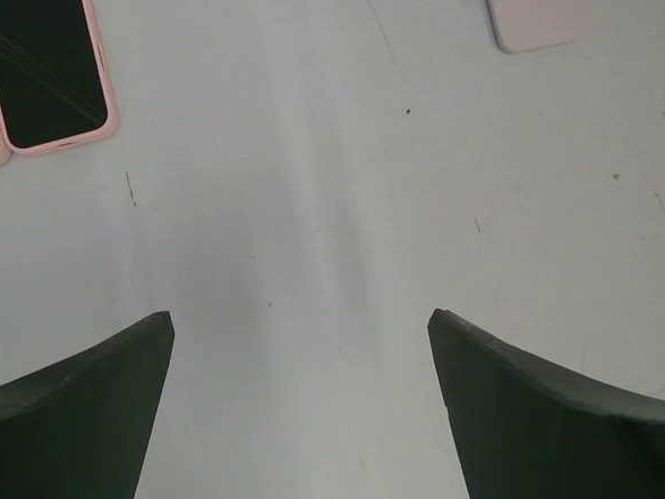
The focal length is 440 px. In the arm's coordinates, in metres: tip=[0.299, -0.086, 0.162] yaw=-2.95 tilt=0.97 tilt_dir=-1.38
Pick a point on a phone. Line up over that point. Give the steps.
Phone: at (42, 43)
Where the gripper would land: (304, 310)
Gap right in the image ≈ -0.174 m
Gap up in the image ≈ 0.180 m
Image right, in the arm's axes = (cos(yaw), sin(yaw)) = (cos(-2.95), sin(-2.95)) = (-0.982, -0.190)
Image up, in the arm's axes = (-sin(yaw), cos(yaw)) = (0.190, -0.982)
Move = gap right × image right + gap up × image up = -0.174 × (-0.982, -0.190) + 0.180 × (0.190, -0.982) = (0.205, -0.144) m
Goal = tip + move = (0.299, -0.086) + (0.205, -0.144) = (0.504, -0.230) m
Length of the move = √(0.205² + (-0.144)²) = 0.251 m
Lined up to begin with (within 0.02 m)? 0.251 ≥ 0.02, so no
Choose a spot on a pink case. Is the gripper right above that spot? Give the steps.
Pink case: at (112, 120)
Where the gripper would land: (304, 310)
Gap right in the image ≈ -0.127 m
Gap up in the image ≈ 0.129 m
Image right, in the arm's axes = (cos(yaw), sin(yaw)) = (cos(-2.95), sin(-2.95)) = (-0.982, -0.190)
Image up, in the arm's axes = (-sin(yaw), cos(yaw)) = (0.190, -0.982)
Move = gap right × image right + gap up × image up = -0.127 × (-0.982, -0.190) + 0.129 × (0.190, -0.982) = (0.149, -0.103) m
Goal = tip + move = (0.299, -0.086) + (0.149, -0.103) = (0.448, -0.189) m
Length of the move = √(0.149² + (-0.103)²) = 0.181 m
Lined up (within 0.02 m)? 0.181 ≥ 0.02, so no
